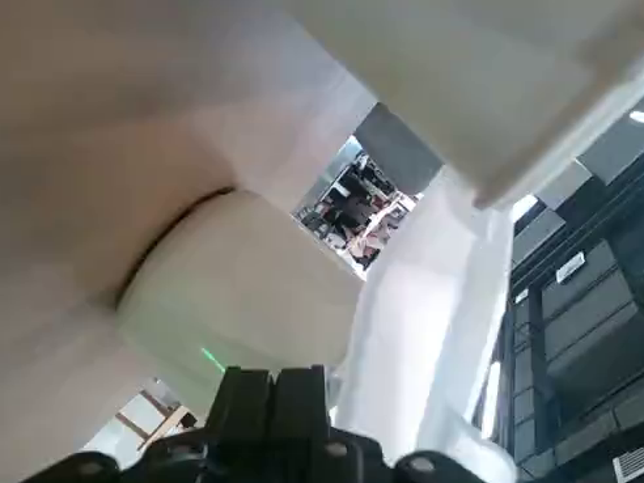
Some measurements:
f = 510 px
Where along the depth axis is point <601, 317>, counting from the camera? 519 cm
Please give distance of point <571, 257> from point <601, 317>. 134 cm
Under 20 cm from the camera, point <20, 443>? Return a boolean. false
